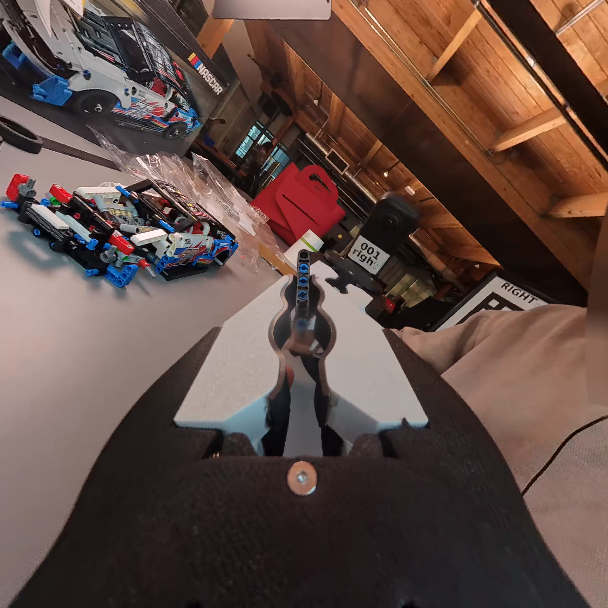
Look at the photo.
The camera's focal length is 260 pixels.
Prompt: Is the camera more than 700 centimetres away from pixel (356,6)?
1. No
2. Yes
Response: 1. No

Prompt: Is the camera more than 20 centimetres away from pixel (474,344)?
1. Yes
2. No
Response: 1. Yes

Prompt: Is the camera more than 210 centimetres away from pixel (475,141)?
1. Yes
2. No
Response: 1. Yes

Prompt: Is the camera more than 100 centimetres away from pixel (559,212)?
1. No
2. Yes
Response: 2. Yes

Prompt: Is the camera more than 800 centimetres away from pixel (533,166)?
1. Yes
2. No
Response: 2. No

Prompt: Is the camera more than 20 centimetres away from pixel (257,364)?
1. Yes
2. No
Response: 2. No

